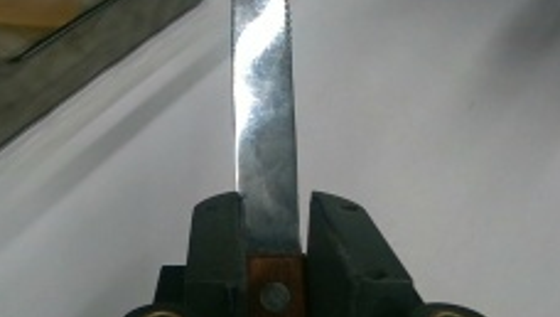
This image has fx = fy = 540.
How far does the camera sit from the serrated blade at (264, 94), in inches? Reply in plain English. The serrated blade at (264, 94) lies at roughly 4.1 inches from the camera.
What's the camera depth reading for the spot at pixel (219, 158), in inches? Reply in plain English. The spot at pixel (219, 158) has a depth from the camera of 7.8 inches.
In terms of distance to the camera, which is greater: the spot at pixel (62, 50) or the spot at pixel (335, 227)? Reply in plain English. From the camera's viewpoint, the farther of the spot at pixel (62, 50) and the spot at pixel (335, 227) is the spot at pixel (62, 50).
